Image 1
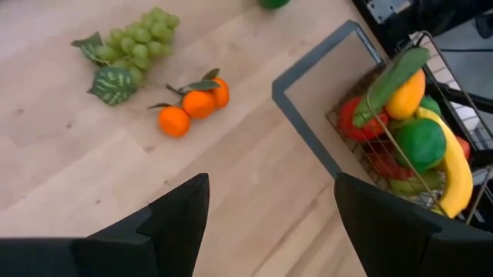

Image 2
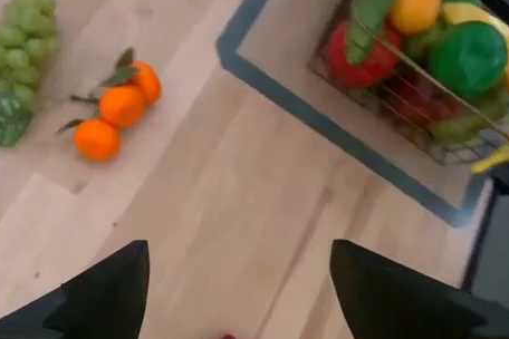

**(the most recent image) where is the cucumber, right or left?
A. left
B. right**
B

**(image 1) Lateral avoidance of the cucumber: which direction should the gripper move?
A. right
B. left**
B

